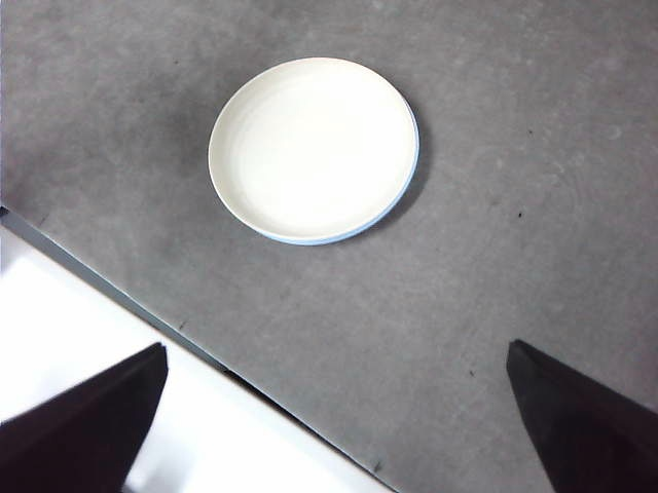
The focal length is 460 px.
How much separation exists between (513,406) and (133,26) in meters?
0.61

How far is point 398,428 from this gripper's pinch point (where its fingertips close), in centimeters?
28.5

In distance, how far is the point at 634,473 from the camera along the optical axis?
7.7 centimetres

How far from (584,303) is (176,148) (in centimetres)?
43.3

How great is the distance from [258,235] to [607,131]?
1.119 ft

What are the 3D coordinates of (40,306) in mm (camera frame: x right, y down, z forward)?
(-306, 64, 480)

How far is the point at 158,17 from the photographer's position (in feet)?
1.93

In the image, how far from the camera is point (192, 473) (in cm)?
39.7

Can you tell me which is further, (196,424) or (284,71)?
(284,71)

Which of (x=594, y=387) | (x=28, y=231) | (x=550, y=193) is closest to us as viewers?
(x=594, y=387)

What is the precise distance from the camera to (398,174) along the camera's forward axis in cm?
43.8

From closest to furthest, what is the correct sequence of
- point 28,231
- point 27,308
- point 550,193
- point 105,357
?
point 550,193
point 105,357
point 27,308
point 28,231

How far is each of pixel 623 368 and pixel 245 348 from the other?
31.3 cm

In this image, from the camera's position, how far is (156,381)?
0.12 meters

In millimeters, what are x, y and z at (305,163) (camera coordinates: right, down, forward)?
(-32, -82, 469)

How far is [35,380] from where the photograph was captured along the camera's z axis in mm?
454

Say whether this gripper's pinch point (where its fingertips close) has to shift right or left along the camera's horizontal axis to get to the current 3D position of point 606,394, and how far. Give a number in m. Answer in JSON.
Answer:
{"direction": "right", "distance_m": 0.052}

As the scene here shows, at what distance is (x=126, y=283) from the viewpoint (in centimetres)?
47.0

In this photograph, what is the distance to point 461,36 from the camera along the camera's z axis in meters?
0.49

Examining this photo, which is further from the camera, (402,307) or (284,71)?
(284,71)

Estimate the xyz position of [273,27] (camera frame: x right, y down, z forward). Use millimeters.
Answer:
(-74, -256, 547)

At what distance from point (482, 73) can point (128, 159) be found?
393 mm

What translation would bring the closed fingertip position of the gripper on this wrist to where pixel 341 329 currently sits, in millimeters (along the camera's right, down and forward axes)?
(3, 46, 290)

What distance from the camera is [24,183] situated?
0.54 m

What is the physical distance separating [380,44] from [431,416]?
1.259 feet

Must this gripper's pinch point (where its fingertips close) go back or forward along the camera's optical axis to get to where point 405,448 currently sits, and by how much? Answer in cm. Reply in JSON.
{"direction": "forward", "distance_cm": 24.8}

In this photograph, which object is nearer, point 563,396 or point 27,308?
point 563,396
